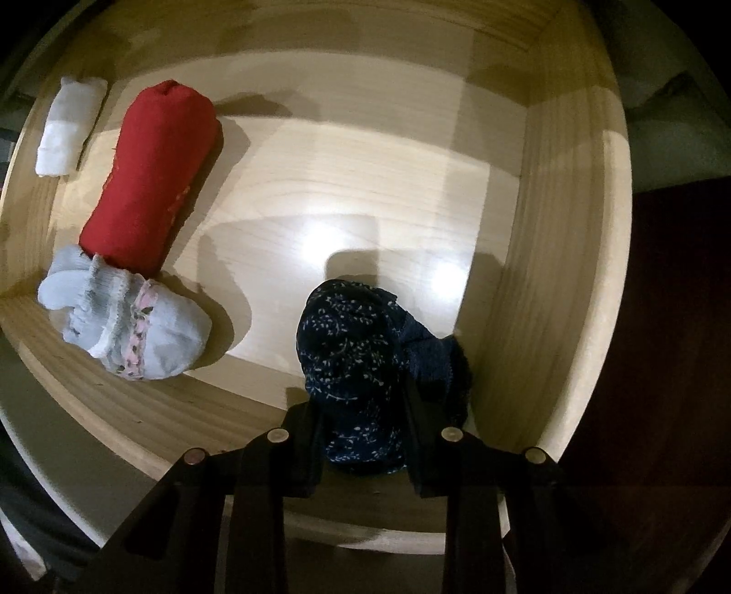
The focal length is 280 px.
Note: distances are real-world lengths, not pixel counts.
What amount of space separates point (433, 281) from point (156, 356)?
14.1 centimetres

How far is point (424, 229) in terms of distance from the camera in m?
0.129

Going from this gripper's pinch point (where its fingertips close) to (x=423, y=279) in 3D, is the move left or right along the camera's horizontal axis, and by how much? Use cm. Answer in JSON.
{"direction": "right", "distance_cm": 2.7}

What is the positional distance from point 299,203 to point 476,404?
13.8 cm

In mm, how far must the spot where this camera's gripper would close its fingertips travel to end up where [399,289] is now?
48

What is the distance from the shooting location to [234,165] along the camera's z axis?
0.414ft

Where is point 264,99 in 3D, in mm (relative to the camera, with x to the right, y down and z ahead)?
(-57, -120, 121)

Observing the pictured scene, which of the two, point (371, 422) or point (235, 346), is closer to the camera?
point (371, 422)

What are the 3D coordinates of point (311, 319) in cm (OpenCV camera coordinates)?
(-2.1, 0.4, 11.1)

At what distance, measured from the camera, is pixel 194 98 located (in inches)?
3.53

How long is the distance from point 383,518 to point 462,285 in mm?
112

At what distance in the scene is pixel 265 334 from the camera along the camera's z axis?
0.136 metres

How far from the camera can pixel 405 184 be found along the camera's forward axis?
12.7cm

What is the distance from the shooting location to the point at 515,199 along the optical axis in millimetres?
127

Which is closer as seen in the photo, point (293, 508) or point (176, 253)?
point (293, 508)

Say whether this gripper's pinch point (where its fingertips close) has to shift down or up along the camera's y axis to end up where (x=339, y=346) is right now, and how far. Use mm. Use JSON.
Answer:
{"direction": "up", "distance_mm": 23}

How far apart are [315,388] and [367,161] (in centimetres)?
10.6

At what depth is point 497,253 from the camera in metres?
0.131

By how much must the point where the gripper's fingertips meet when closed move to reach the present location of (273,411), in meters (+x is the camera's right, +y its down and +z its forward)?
(-0.050, 0.019, 0.012)

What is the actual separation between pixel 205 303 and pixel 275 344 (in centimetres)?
4.6

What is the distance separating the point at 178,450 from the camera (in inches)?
3.69

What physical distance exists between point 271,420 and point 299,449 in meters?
0.070

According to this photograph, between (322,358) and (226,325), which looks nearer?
(322,358)

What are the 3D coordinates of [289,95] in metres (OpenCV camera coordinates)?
(-0.042, -0.119, 0.120)

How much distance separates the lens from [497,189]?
0.412 ft
